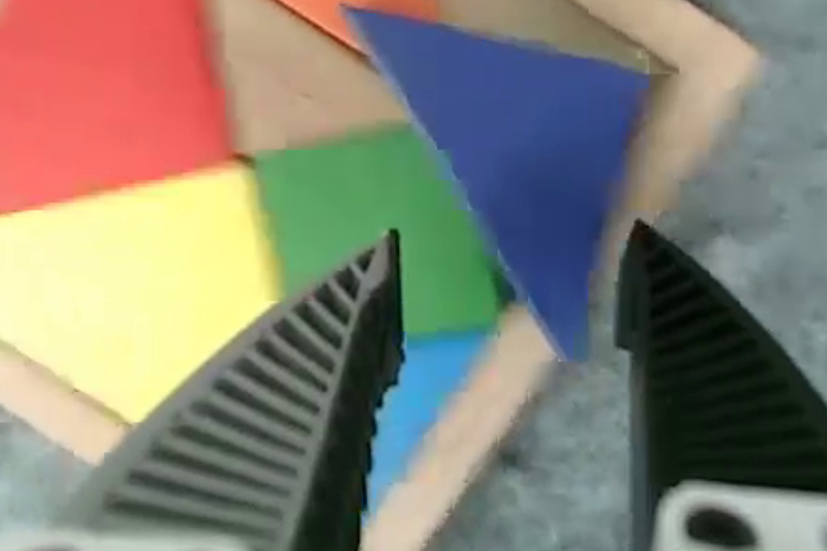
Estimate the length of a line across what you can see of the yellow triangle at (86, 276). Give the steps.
Actual size ≈ 3.7 cm
Opposite edges: (70, 204), (116, 411)
Size in pixels = √((116 − 70)² + (411 − 204)²) = 212 px
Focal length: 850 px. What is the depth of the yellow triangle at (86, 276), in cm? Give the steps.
Distance from the camera = focal length × actual size ÷ size in pixels = 850 × 3.7 ÷ 212 = 14.8 cm
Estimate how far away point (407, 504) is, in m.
0.148
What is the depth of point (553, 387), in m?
0.153
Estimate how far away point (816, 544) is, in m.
0.073
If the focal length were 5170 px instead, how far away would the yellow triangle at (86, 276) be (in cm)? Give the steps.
Distance from the camera = focal length × actual size ÷ size in pixels = 5170 × 3.7 ÷ 212 = 90.2 cm
